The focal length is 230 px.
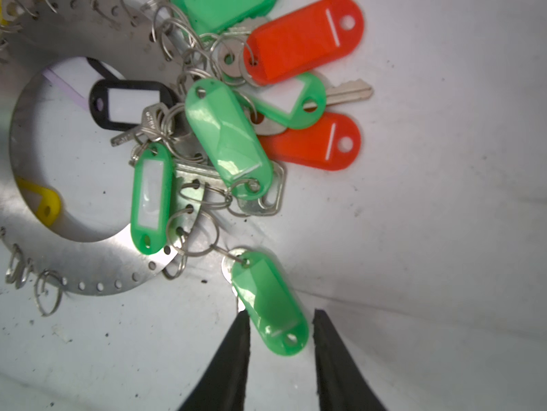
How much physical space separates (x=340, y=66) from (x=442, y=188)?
0.201 ft

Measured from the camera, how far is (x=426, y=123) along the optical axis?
0.283 feet

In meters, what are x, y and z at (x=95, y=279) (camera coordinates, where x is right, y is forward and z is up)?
(-0.094, 0.126, -0.037)

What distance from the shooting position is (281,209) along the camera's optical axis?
104 mm

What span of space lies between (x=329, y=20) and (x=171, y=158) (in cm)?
8.6

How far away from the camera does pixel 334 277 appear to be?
4.02 inches

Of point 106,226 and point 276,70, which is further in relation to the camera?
point 106,226

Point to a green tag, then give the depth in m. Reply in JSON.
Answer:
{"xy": [262, 284], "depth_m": 0.105}

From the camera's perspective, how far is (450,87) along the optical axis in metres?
0.083

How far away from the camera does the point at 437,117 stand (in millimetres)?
85

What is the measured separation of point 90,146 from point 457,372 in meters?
0.200

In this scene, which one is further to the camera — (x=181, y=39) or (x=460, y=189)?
(x=181, y=39)

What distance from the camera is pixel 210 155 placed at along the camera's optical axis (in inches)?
3.77

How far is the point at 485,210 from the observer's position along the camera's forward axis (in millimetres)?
85

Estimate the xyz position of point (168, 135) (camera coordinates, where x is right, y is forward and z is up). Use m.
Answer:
(-0.048, 0.104, 0.030)

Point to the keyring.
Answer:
[102,263]

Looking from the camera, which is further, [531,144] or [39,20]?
[39,20]

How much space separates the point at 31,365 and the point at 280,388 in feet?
0.536

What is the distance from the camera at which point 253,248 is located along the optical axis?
0.361 ft
